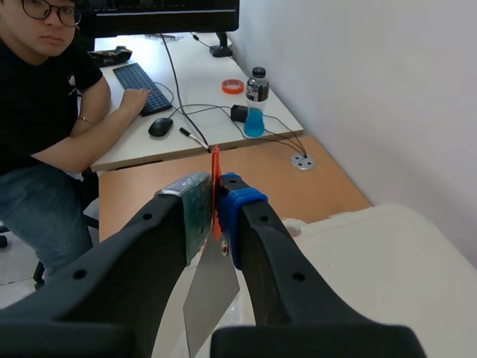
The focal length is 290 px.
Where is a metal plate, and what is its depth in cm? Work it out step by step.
Position in the image: (303, 163)
Opposite edges: (290, 160), (314, 164)
Apparent size = sqrt((314 - 290)^2 + (164 - 160)^2) = 24 px
Real size ≈ 7.7 cm
Depth = focal length * real size / apparent size = 290 * 7.7 / 24 = 93.0 cm
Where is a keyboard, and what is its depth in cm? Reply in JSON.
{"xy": [131, 76], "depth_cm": 121.9}
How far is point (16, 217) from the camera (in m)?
0.912
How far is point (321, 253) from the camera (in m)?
0.438
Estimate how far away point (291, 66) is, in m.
1.061
